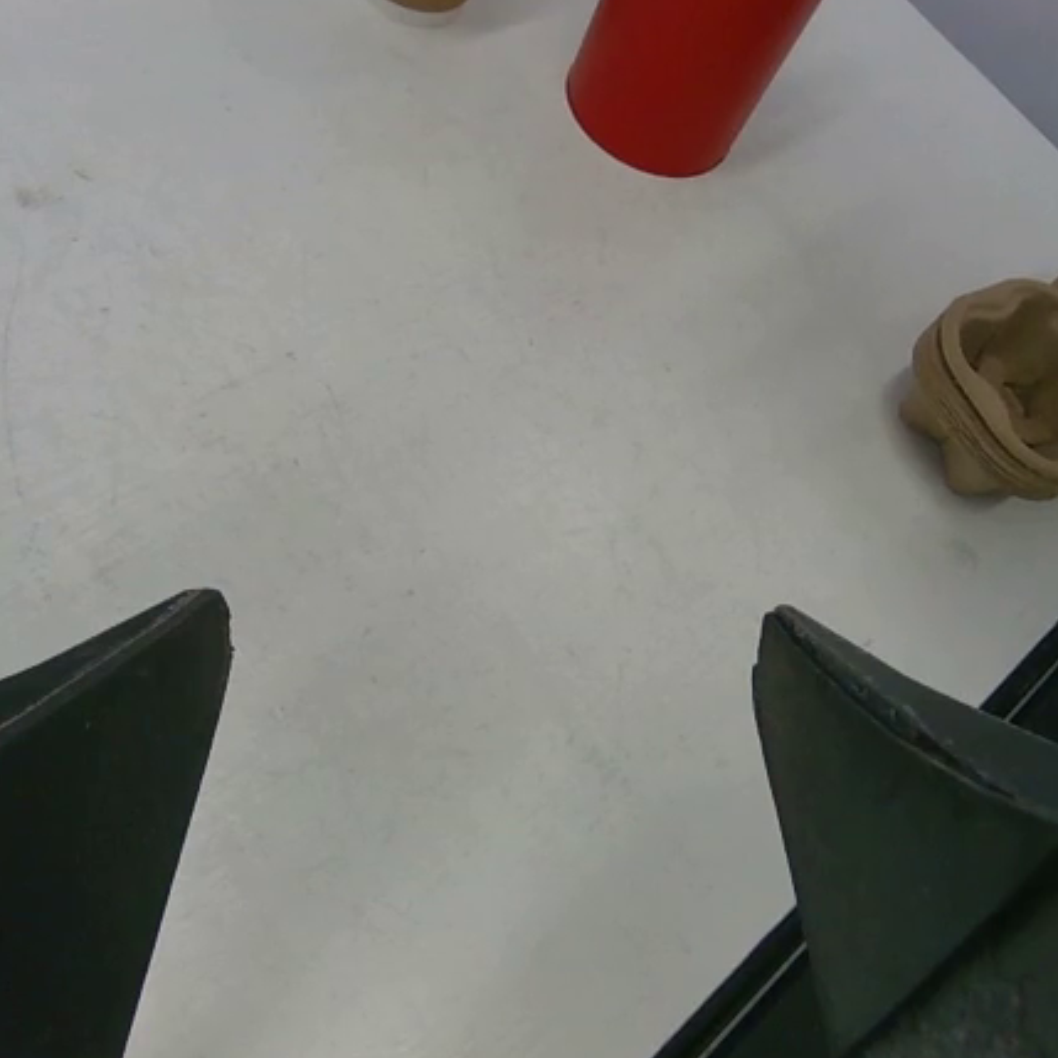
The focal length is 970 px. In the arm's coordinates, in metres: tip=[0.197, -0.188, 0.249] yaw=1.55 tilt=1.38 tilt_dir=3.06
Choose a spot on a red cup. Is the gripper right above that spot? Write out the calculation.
Red cup: at (706, 33)
Where the gripper would land: (322, 848)
Offset right in the image: about 0.134 m
Offset up in the image: about 0.369 m
Image right, in the arm's axes = (cos(yaw), sin(yaw)) = (cos(1.55), sin(1.55)) = (0.021, 1.000)
Image up, in the arm's axes = (-sin(yaw), cos(yaw)) = (-1.000, 0.021)
Move = offset right * image right + offset up * image up = 0.134 * (0.021, 1.000) + 0.369 * (-1.000, 0.021) = (-0.366, 0.142) m
Goal = tip + move = (0.197, -0.188) + (-0.366, 0.142) = (-0.169, -0.046) m
Length of the move = sqrt((-0.366)^2 + 0.142^2) = 0.393 m
Lined up (within 0.02 m)? 0.393 >= 0.02, so no
